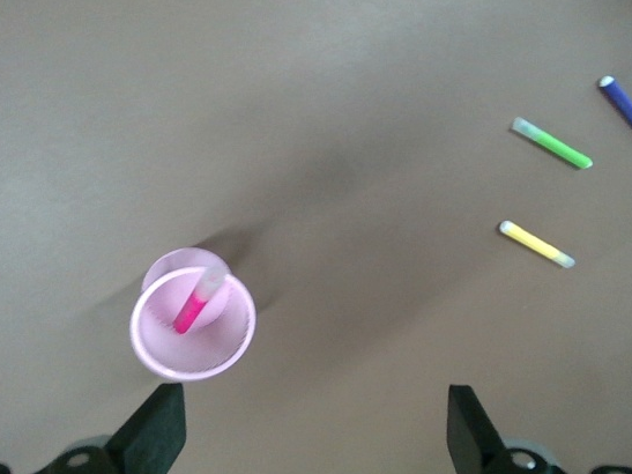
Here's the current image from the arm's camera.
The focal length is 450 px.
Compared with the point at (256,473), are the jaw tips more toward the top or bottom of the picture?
Top

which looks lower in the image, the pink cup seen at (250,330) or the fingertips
The fingertips

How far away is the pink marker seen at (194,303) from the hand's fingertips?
About 8.6 in

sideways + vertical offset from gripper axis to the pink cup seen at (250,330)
Left 2.6 in / down 1.0 in

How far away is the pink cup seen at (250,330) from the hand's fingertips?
About 8.0 in

